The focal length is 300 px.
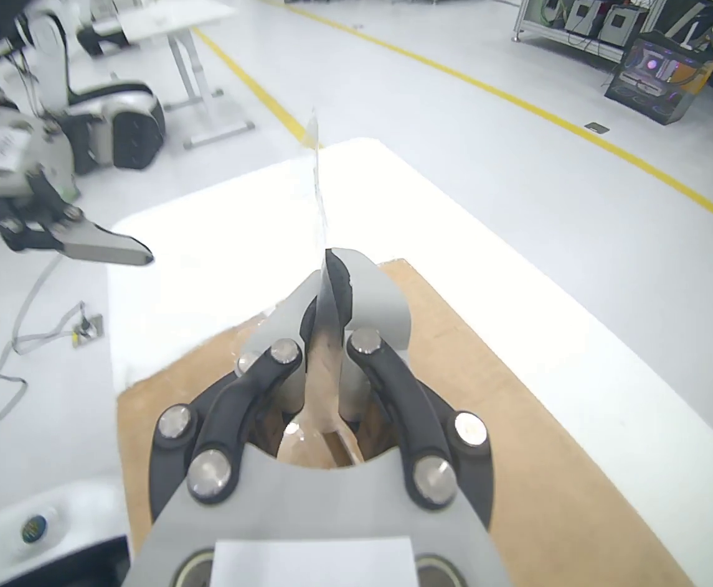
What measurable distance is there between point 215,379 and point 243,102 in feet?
8.292

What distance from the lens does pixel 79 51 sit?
270.1cm

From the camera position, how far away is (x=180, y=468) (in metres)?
0.060

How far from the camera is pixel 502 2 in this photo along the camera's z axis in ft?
11.765

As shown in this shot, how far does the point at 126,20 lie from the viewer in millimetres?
1365

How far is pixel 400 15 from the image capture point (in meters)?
3.287

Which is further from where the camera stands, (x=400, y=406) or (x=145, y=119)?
(x=145, y=119)

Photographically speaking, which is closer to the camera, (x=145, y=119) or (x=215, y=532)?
(x=215, y=532)

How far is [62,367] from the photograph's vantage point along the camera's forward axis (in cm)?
97.3

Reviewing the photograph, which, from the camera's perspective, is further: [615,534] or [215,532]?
[615,534]

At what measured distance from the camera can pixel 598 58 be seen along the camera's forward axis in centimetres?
247.0

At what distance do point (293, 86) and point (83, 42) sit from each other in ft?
8.393

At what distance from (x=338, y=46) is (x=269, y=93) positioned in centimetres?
114.4

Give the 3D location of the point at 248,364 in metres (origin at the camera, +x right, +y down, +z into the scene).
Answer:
(-0.030, 0.020, 0.082)

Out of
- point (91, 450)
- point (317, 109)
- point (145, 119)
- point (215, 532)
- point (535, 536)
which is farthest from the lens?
point (317, 109)

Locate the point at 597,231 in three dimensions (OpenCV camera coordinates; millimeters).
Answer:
(1057, -269, 1333)

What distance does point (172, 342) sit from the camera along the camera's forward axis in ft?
1.275

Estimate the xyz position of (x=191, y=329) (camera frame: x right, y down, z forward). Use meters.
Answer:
(-0.232, 0.051, 0.400)

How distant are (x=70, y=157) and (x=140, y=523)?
248mm

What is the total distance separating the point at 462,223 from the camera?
1.677ft

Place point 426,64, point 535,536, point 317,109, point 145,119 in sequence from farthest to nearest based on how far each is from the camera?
point 426,64
point 317,109
point 145,119
point 535,536

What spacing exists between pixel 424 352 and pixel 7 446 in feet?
4.616

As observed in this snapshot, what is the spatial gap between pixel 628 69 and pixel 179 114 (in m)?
3.209
